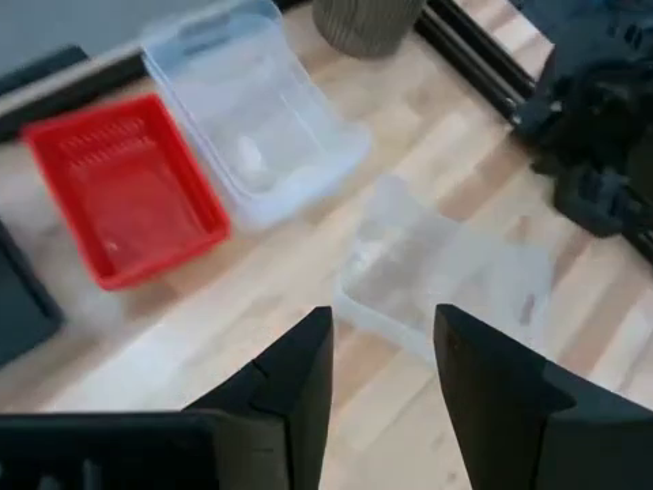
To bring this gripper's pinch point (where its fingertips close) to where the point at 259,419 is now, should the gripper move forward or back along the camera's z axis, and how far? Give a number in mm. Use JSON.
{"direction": "back", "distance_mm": 54}

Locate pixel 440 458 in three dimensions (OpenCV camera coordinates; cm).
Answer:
(11.0, 20.6, 41.8)

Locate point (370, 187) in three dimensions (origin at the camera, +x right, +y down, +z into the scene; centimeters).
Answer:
(5.2, -6.7, 51.2)

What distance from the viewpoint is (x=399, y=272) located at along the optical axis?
48.0 cm

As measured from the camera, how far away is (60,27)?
4.731 ft

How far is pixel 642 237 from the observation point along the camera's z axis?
563 millimetres

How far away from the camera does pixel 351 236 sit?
483 millimetres

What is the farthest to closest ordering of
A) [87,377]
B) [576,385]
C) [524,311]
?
[524,311] → [87,377] → [576,385]

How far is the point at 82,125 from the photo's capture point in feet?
1.305

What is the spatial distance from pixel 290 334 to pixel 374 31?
1.730ft

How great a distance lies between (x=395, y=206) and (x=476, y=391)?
1.446ft

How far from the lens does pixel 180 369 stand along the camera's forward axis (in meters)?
0.397

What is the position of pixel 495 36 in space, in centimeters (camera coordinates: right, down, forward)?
(25.7, -31.6, 65.7)

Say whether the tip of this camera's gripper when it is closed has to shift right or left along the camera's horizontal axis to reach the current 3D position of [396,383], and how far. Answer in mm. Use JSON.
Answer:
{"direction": "right", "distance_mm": 56}

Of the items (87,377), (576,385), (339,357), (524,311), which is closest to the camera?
(576,385)

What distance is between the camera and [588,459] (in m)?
0.049

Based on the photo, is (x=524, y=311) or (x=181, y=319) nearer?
(x=181, y=319)

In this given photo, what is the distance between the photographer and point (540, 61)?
0.662m

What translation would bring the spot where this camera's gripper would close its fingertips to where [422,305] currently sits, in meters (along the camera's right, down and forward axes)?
(0.090, 0.045, 0.364)

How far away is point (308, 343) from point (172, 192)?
0.397m

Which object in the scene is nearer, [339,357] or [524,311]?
[339,357]

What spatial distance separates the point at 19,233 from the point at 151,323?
0.473 ft

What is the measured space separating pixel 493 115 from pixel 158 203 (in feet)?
1.471

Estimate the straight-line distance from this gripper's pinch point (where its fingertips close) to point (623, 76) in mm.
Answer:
321

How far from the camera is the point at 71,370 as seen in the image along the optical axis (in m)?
0.379

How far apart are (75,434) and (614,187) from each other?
622 millimetres
